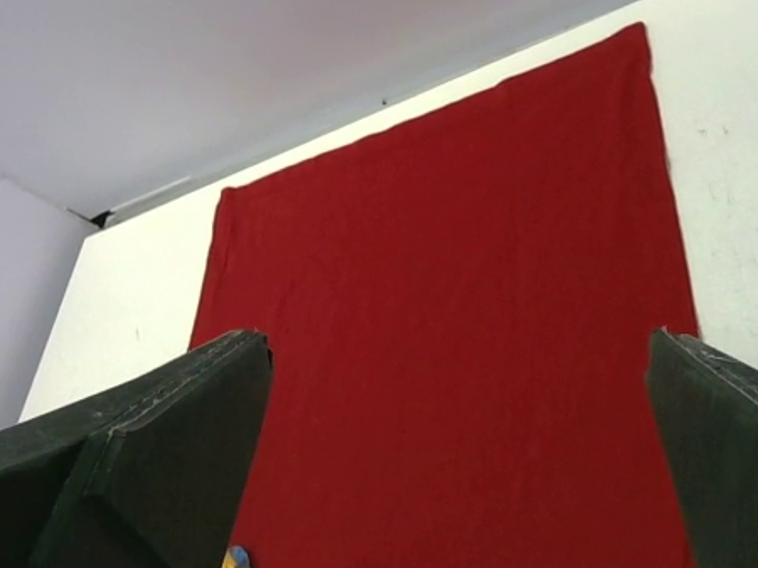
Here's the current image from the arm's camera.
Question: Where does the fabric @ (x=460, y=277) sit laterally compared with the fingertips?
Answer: right: 0.004 metres

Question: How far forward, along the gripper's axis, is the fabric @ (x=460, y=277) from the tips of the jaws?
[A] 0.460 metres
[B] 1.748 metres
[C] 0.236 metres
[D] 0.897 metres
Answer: C

